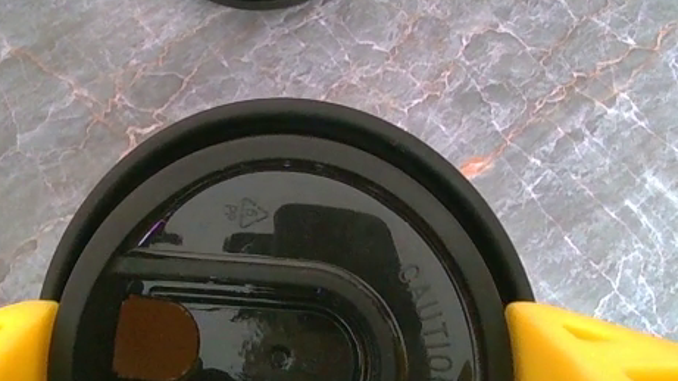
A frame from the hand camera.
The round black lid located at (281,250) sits 0.5 inches from the gripper's fingertips.
